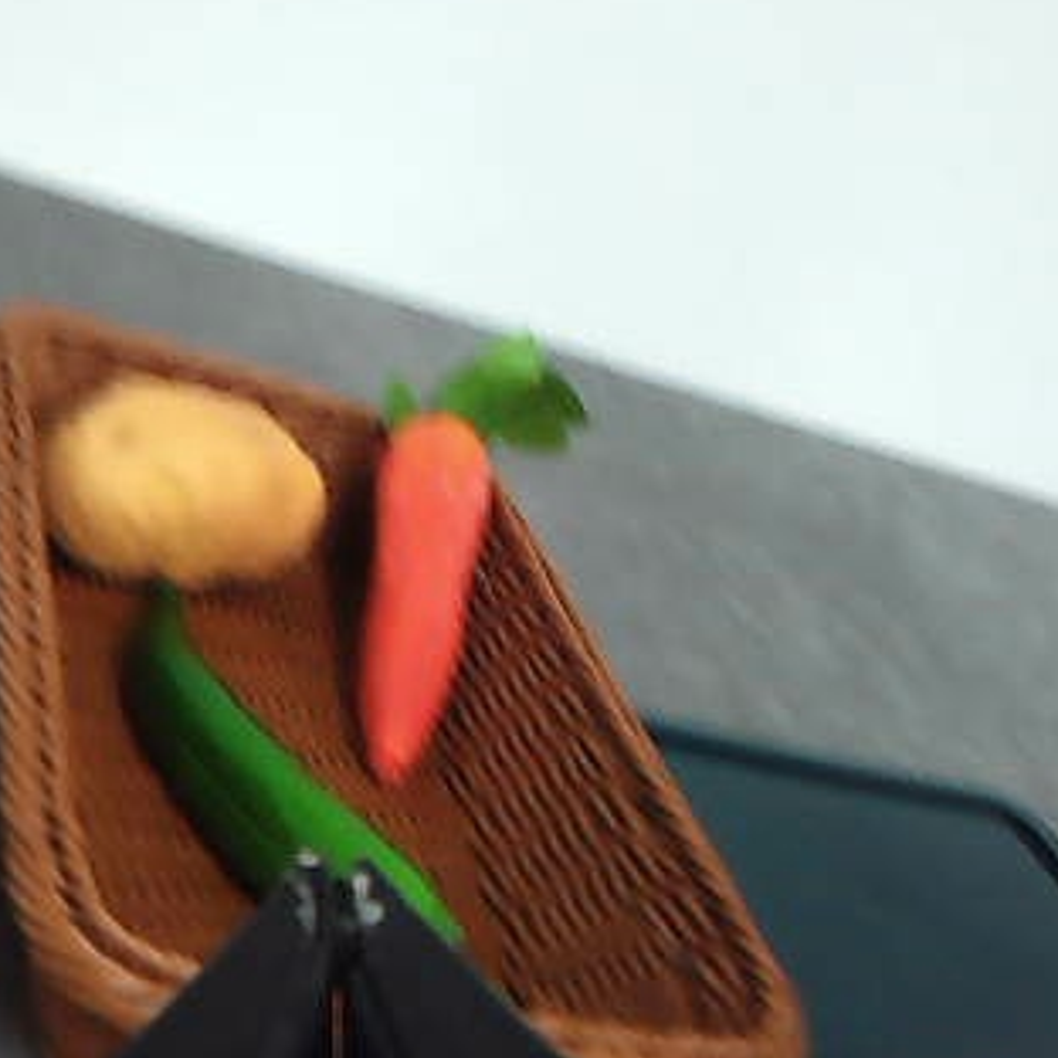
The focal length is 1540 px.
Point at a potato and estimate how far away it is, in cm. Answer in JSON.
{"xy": [184, 483], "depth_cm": 46.5}
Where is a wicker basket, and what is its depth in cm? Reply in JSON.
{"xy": [45, 771], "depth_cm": 32.4}
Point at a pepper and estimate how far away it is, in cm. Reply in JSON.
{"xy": [235, 764], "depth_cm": 39.7}
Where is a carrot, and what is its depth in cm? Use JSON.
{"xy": [415, 578], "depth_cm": 49.0}
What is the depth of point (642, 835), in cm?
42.1
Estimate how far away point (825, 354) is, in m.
0.95
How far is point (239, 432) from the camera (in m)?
0.48
